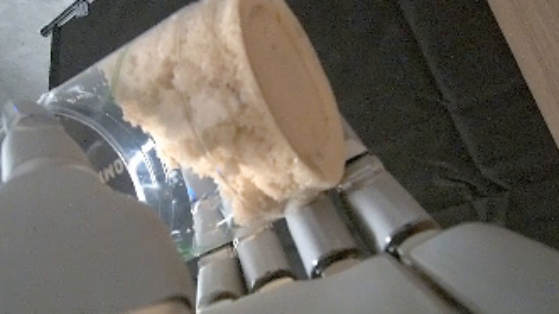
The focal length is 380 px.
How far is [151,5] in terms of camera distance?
86.4cm

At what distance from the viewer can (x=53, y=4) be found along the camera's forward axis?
3.519 ft

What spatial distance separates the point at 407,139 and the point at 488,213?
121mm

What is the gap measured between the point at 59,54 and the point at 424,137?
3.052 ft

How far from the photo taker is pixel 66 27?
3.267 feet

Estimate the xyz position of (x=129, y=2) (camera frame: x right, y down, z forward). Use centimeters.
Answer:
(-37.5, -35.1, 90.8)

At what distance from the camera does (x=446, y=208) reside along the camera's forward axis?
485 mm

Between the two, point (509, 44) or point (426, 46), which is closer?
point (509, 44)

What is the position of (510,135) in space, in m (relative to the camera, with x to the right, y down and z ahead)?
(0.258, -0.019, 0.491)

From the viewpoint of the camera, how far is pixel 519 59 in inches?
19.72

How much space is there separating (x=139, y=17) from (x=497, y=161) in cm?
75.7

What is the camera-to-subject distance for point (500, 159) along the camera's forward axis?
48.6cm

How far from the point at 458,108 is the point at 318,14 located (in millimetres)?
263

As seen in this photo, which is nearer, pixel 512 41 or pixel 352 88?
pixel 512 41

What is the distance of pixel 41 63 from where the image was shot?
1.24m

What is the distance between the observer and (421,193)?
50.2cm

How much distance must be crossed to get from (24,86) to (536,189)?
153.2 centimetres

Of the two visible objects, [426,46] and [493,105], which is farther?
[426,46]

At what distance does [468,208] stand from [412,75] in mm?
179

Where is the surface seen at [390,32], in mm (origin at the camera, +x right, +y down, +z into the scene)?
(152, -161, 593)

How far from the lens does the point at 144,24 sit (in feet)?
2.79
